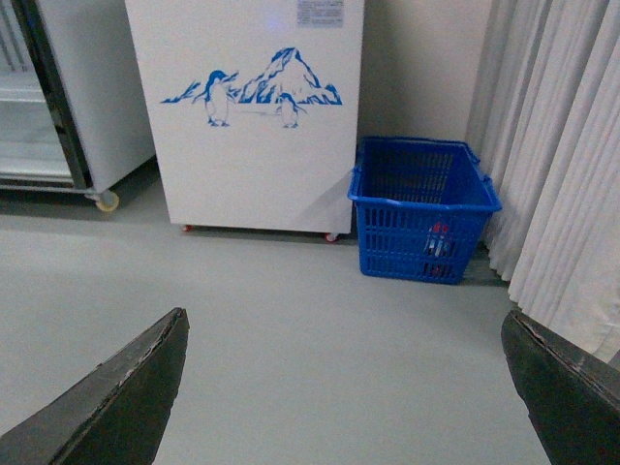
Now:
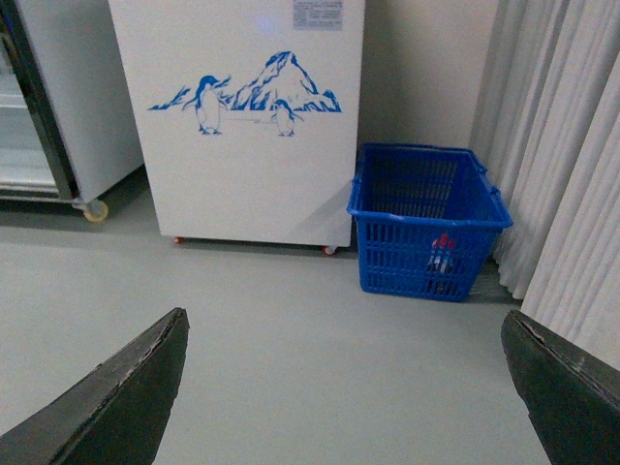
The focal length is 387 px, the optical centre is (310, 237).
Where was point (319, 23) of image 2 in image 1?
[319, 23]
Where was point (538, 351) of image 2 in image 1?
on the gripper
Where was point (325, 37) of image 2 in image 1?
[325, 37]
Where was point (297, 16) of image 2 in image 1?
[301, 15]
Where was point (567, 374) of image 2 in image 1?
on the gripper
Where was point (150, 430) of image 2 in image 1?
on the gripper
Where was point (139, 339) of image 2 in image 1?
on the gripper
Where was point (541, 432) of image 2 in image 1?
on the gripper
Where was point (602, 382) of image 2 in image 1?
on the gripper
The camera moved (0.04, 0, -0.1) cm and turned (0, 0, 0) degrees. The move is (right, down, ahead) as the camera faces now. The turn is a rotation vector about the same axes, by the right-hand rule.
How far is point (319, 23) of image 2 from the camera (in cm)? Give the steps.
Match in image 1: (319, 23)
Lens distortion: small
Corrected for the turn = (319, 23) rotated by (0, 0, 0) degrees = (319, 23)
Disparity in x = 319 - 319 = 0 px, too small to triangulate
Depth by eye ≈ 77.4 cm
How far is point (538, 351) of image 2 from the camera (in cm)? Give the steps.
Match in image 1: it moves with the camera, so can't triangulate
Depth by eye ≈ 8.5 cm
